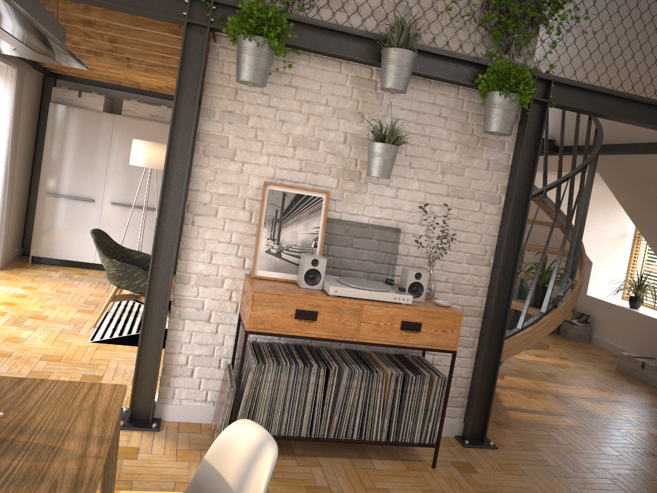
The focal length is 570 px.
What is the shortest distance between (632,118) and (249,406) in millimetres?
3200

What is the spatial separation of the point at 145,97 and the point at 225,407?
5.67 meters

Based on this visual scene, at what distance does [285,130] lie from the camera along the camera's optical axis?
3466 mm

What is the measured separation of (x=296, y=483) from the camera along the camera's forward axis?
2999mm

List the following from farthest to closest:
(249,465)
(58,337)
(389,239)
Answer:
(58,337), (389,239), (249,465)

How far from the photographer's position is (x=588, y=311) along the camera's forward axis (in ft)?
26.5

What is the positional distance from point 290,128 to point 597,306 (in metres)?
6.22

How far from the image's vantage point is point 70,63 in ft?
5.89

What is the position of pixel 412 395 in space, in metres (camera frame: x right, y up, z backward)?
(0.50, -1.02, -3.36)

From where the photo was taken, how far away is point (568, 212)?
520 cm

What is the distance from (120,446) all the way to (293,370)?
1014mm

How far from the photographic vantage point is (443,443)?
150 inches

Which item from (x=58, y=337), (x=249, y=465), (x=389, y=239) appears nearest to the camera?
(x=249, y=465)

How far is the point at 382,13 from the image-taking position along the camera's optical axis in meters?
3.53

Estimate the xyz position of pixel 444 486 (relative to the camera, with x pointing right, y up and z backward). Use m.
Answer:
(0.66, -1.50, -3.22)

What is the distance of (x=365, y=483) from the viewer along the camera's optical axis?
3.12m

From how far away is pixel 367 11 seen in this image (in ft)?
11.5

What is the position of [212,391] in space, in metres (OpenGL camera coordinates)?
(-0.72, -1.05, -3.53)

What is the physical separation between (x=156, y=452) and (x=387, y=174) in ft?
6.65

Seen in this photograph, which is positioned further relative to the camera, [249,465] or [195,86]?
[195,86]

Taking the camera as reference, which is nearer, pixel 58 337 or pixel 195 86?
pixel 195 86

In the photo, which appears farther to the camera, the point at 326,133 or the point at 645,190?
the point at 645,190

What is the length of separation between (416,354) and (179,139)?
6.76ft
